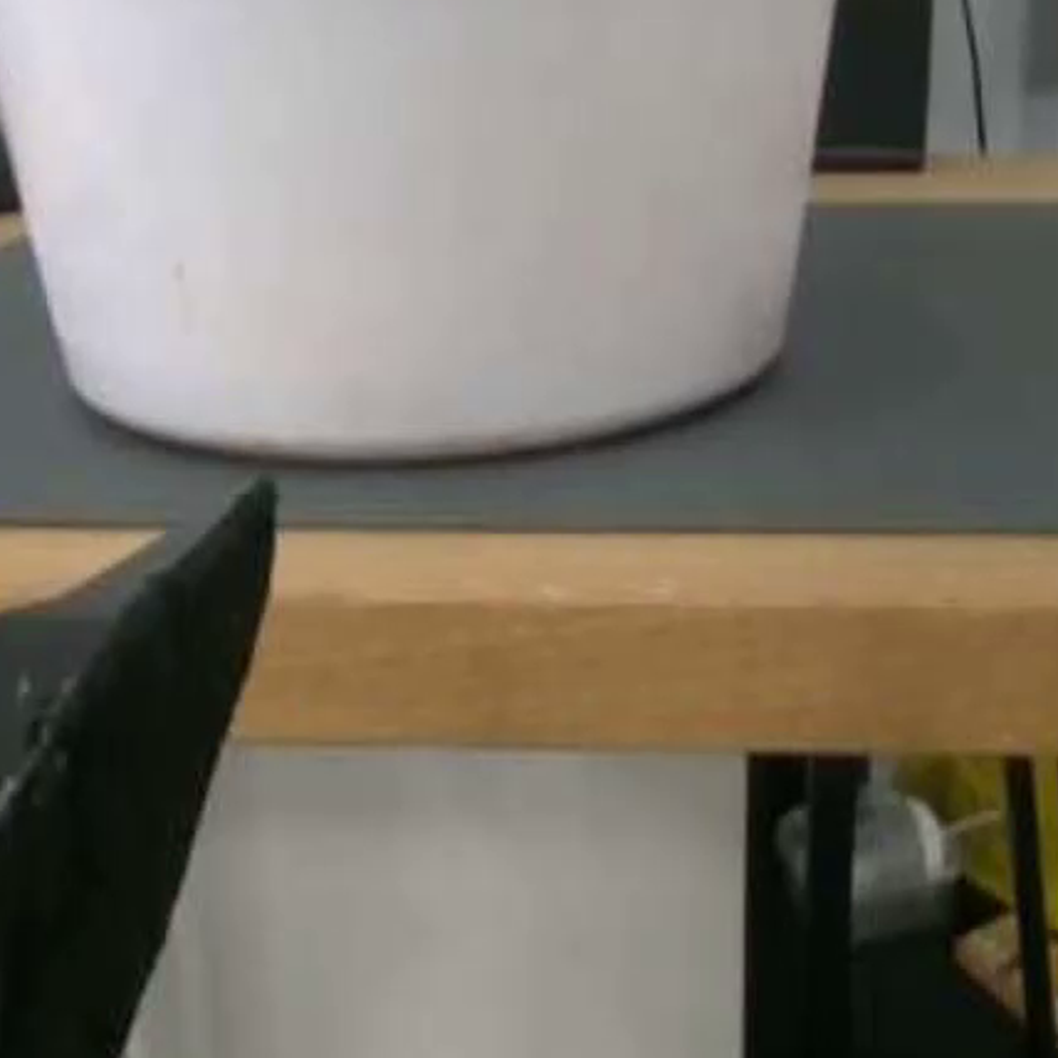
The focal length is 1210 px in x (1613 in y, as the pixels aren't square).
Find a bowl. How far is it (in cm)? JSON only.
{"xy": [409, 137], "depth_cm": 25.0}
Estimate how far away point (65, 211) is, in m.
0.271
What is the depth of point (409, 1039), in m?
1.084
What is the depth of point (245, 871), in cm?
104.9
